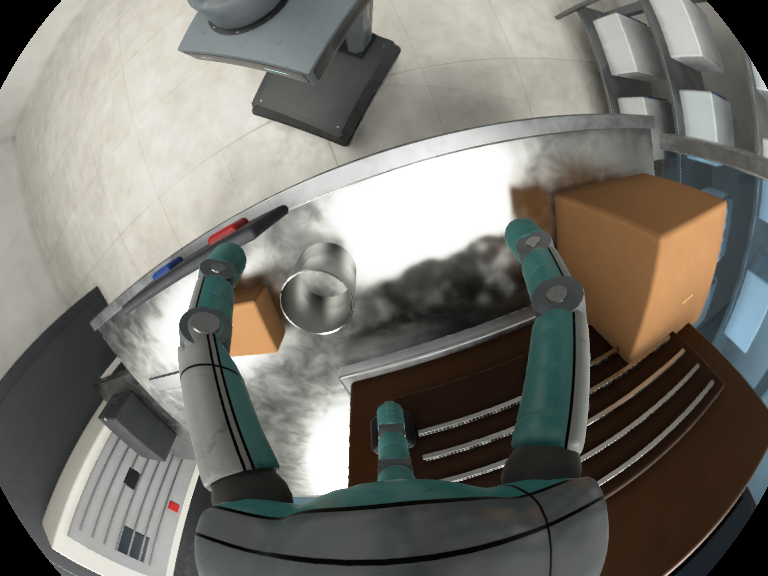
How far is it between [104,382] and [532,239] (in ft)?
6.65

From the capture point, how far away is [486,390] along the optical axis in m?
0.39

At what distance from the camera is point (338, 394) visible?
62.7 centimetres

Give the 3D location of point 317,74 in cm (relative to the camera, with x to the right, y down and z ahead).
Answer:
(-11.2, -35.9, 32.5)

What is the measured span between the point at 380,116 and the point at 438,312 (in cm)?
103.0

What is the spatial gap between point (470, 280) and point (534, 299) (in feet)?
1.44

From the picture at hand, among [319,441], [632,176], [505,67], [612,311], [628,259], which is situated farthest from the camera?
[505,67]

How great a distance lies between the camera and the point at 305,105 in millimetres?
809

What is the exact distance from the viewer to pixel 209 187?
113.8 centimetres

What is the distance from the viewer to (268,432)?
2.363 feet

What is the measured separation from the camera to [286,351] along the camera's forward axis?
0.55 metres

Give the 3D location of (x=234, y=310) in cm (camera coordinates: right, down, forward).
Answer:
(-26.7, 4.0, 41.2)

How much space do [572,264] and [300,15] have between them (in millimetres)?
667

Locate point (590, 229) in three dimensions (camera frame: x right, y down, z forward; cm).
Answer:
(34.7, -9.8, 33.4)

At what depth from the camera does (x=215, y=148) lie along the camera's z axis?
1043 millimetres

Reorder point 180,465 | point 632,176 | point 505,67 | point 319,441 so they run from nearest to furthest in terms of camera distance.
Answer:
point 632,176 → point 319,441 → point 505,67 → point 180,465

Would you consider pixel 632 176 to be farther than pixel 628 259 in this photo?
Yes

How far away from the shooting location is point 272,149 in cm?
109.2

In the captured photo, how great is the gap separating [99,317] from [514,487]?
1.02 m

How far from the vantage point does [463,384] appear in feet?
1.37

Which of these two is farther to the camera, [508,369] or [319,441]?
[319,441]

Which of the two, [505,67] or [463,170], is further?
[505,67]

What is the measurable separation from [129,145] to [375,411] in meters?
2.02
